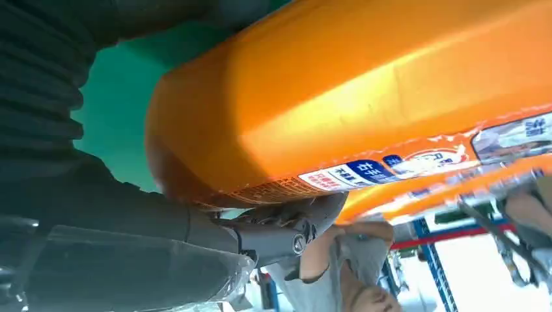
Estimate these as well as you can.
<question>What distance separates the surface at (282, 268) from the camera? No need to be exact.</question>
<answer>I'd say 800 mm.</answer>
<question>Is the surface at (538, 221) more in the foreground than the surface at (547, 181)? Answer yes or no.</question>
<answer>no</answer>
<question>Which is the more faraway one, the surface at (339, 290) or the surface at (549, 184)?</question>
<answer>The surface at (339, 290) is further.</answer>
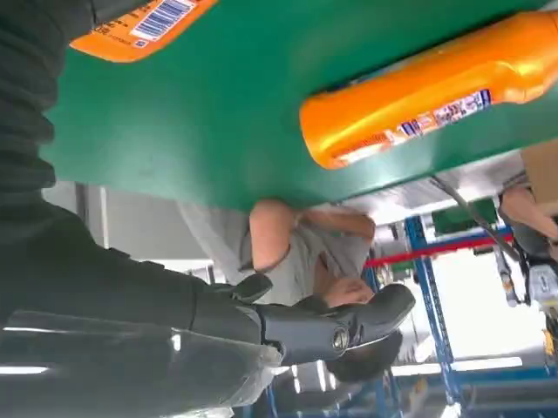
<question>What distance separates the surface at (320, 151) from the camera? No need to be exact.</question>
<answer>I'd say 384 mm.</answer>
<question>Is the surface at (261, 258) more in the foreground than the surface at (279, 69)? Answer yes or no.</question>
<answer>no</answer>
<question>Which is the more faraway one, the surface at (444, 112) or the surface at (550, 293)?</question>
<answer>The surface at (550, 293) is further.</answer>
